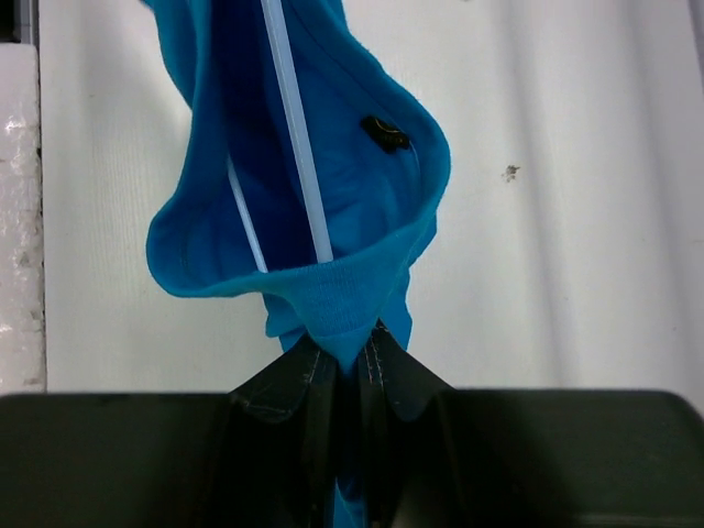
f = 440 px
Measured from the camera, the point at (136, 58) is 394mm away.
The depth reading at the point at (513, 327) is 424mm.
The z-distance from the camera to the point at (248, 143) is 157mm.
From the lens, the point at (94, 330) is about 361mm away.
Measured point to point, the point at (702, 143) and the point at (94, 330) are 659mm apart.
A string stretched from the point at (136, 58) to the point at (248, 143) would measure 318mm.
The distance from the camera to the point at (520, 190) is 443mm.
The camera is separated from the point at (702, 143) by 488mm.
